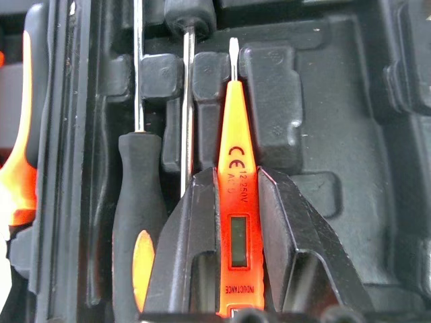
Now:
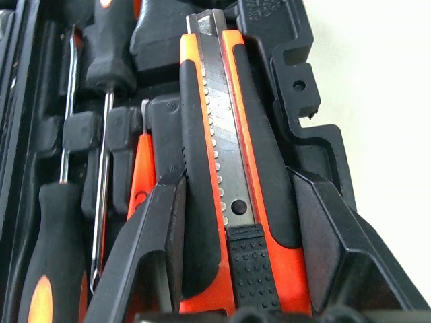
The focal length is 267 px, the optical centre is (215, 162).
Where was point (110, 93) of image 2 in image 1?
[190, 33]
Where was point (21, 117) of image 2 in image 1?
[88, 52]
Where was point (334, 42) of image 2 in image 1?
out of view
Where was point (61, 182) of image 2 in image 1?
[141, 132]
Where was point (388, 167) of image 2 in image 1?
out of view
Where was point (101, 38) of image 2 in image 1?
out of view
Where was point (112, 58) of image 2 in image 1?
out of view
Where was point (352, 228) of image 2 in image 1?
on the gripper
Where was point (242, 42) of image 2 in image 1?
out of view
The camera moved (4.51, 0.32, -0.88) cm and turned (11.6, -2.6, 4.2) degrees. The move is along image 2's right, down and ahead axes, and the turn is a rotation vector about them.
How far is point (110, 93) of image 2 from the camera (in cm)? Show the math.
Match in image 1: (190, 33)
Lens distortion: small
Corrected for the turn = (190, 33) rotated by (-11.6, 2.6, -4.2) degrees = (197, 96)
Parallax in x = 197 - 110 = 87 px
Pixels from centre = 197 - 215 = -18 px
Depth = (focal length * move right - pixels from centre * move ahead) / parallax = (267 * 4.51 - (-18) * (-0.88)) / 87 = (1204.17 - 15.84) / 87 = 1188.33 / 87 = 13.7 cm
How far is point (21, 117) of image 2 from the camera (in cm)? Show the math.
Match in image 1: (88, 52)
Lens distortion: small
Corrected for the turn = (88, 52) rotated by (-11.6, 2.6, -4.2) degrees = (104, 121)
Parallax in x = 104 - 21 = 83 px
Pixels from centre = 104 - 215 = -111 px
Depth = (focal length * move right - pixels from centre * move ahead) / parallax = (267 * 4.51 - (-111) * (-0.88)) / 83 = (1204.17 - 97.68) / 83 = 1106.49 / 83 = 13.3 cm
